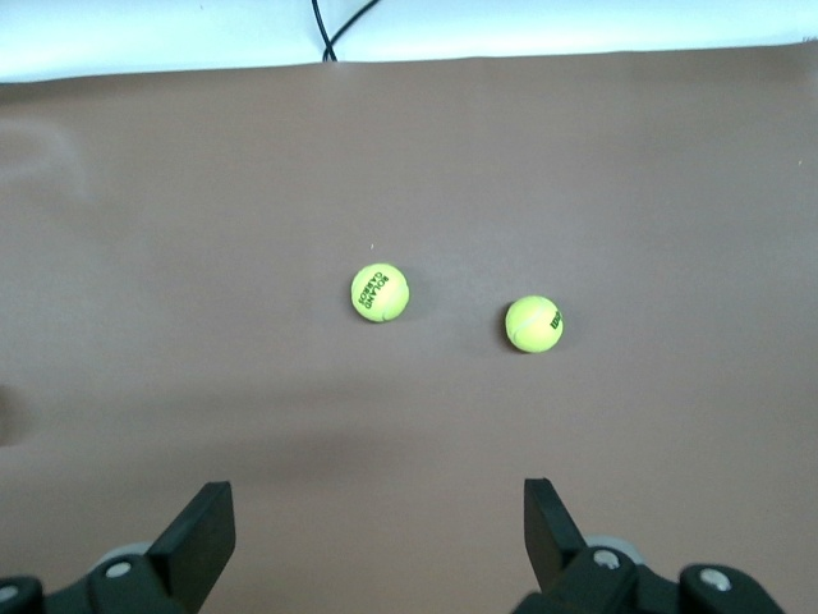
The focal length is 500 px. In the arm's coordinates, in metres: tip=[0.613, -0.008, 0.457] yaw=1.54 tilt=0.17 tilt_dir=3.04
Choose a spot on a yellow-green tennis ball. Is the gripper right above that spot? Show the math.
Yellow-green tennis ball: pixel (378, 284)
Going straight down, the gripper lands at: (396, 378)
Offset right in the image ≈ -0.016 m
Offset up in the image ≈ 0.111 m
Image right, in the arm's axes = (cos(yaw), sin(yaw)) = (cos(1.54), sin(1.54)) = (0.031, 1.000)
Image up, in the arm's axes = (-sin(yaw), cos(yaw)) = (-1.000, 0.031)
Move = offset right × image right + offset up × image up = -0.016 × (0.031, 1.000) + 0.111 × (-1.000, 0.031) = (-0.111, -0.013) m
New position = tip + move = (0.613, -0.008) + (-0.111, -0.013) = (0.502, -0.021) m
Distance to move = √((-0.111)² + (-0.013)²) = 0.112 m
Lined up (within 0.02 m)? 0.112 ≥ 0.02, so no
